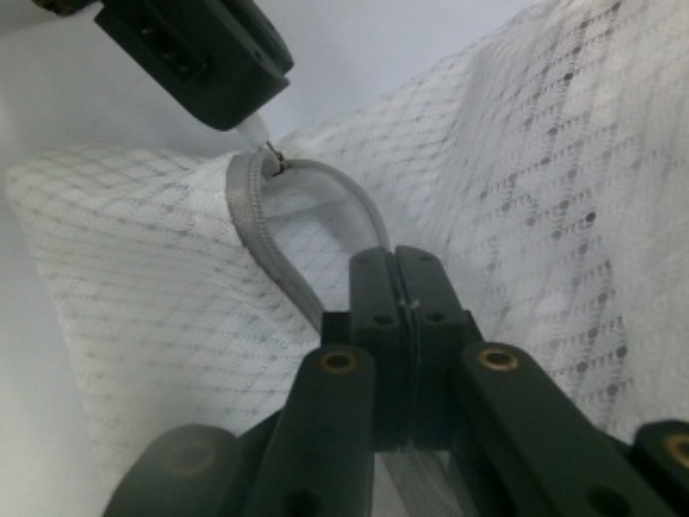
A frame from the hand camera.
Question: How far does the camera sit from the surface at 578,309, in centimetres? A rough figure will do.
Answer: 11 centimetres.

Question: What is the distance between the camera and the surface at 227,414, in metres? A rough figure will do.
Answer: 0.13 metres.

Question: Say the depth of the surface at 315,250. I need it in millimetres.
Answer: 155 millimetres.

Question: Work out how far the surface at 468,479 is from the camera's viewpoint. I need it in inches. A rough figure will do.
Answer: 3 inches.

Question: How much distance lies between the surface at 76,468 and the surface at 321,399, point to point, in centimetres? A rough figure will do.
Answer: 11 centimetres.

